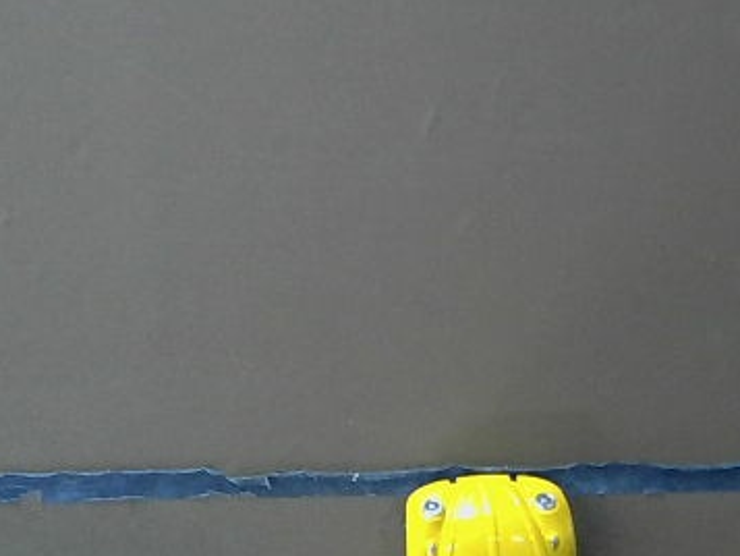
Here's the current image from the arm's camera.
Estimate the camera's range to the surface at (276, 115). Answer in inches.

It's about 10.7 inches away.

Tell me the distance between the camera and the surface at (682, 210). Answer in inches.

It's roughly 10.9 inches from the lens.

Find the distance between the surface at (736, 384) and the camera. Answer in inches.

I'd estimate 11.2 inches.

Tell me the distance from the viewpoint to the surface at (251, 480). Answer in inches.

Approximately 11.3 inches.

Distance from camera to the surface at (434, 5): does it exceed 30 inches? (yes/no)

No

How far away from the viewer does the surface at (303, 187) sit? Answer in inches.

I'd say 10.8 inches.

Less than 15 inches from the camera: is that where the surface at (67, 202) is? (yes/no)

Yes

